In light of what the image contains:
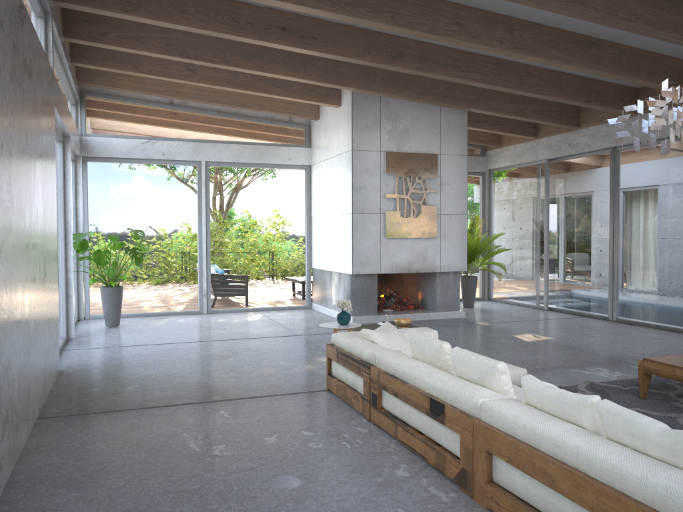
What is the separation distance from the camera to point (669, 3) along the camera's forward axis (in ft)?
18.8

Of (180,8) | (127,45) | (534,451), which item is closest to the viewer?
(534,451)

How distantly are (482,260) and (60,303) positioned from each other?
7167 mm

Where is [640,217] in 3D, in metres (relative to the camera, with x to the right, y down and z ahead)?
(4.48, -0.58, 8.86)

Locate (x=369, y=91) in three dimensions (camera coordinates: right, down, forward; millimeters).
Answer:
(397, -2360, 8489)

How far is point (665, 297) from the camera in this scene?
27.8ft

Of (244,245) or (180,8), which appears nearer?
(180,8)

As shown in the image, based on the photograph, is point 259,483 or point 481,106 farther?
point 481,106

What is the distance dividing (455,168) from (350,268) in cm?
243

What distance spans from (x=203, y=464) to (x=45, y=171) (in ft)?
10.2

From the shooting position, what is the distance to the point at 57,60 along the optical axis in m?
7.12

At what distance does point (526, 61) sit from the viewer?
788 cm

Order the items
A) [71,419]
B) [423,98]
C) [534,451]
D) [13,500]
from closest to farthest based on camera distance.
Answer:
[534,451], [13,500], [71,419], [423,98]

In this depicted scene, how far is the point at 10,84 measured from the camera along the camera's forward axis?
11.8ft

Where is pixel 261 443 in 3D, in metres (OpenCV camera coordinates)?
(-0.53, 1.23, 3.90)

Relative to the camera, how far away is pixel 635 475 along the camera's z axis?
2121 millimetres

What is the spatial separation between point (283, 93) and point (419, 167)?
2.43 metres

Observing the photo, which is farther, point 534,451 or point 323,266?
point 323,266

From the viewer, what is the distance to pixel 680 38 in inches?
228

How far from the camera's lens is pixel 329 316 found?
10.0m

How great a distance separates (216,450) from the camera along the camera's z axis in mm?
3773

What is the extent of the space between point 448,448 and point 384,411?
2.82 ft

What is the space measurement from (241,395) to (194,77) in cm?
540
